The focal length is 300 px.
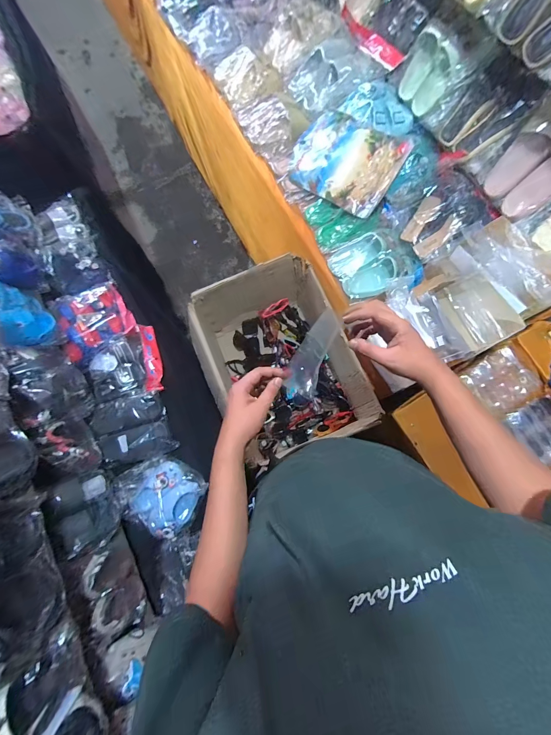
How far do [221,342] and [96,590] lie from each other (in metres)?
0.73

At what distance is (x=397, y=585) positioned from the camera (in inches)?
8.36

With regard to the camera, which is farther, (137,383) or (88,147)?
(88,147)

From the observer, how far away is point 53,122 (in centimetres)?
115.4

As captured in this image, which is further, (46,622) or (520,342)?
(520,342)

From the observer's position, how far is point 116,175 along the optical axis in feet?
6.18

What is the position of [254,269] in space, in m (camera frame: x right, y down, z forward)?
(-0.064, -0.295, 0.913)

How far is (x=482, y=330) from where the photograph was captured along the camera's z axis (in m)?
0.76

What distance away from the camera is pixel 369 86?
919 mm

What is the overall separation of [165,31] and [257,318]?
1204 mm

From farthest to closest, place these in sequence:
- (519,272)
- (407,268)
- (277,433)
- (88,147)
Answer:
(88,147), (277,433), (407,268), (519,272)

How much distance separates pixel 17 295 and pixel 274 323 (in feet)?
2.34

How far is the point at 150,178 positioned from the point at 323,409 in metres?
1.84

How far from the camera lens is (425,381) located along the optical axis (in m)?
0.44

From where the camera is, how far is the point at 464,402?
1.401 feet

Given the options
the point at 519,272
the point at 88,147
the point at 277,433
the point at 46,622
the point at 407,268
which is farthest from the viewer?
the point at 88,147

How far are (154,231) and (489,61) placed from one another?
1.61 m

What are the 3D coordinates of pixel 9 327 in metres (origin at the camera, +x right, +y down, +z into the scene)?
(-0.581, -0.088, 0.660)

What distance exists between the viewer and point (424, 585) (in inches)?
8.08

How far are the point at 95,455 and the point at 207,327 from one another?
1.690ft

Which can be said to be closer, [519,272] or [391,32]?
[519,272]

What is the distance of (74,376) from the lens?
74.6 cm

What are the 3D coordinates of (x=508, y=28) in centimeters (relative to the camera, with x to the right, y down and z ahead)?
(49.2, -71.5, 63.7)
